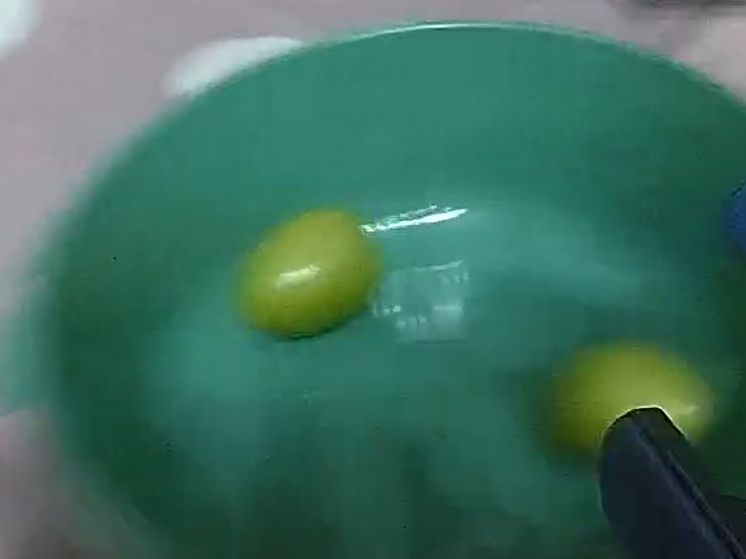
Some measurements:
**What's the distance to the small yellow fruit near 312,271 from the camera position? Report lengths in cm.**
25.6

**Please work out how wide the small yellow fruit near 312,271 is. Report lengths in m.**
0.049

